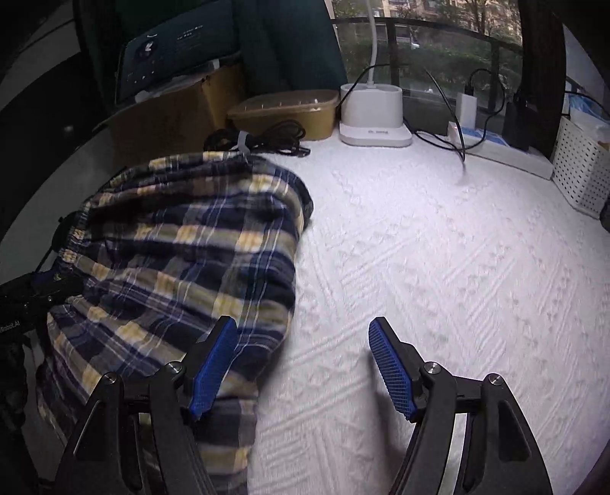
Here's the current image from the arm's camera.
Say the depth of the white bedspread seen at x=438, y=266. No need to be exact.

149 mm

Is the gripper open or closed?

It is open.

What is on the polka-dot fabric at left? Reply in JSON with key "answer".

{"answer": "The fabric at left is not polka-dot; it has a plaid pattern in dark blue, yellow and white."}

For this image, determine the depth of the plaid pants seen at x=183, y=259. No need to be exact.

141 mm

Can you measure the white bedspread seen at x=438, y=266 to the plaid pants seen at x=183, y=259? No need to be exact.

177 mm

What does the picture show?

A gripper with blue-padded fingers is over a white textured cloth surface, with a plaid garment on the left and a box, a plastic container, cables and a power strip near a window at the back.

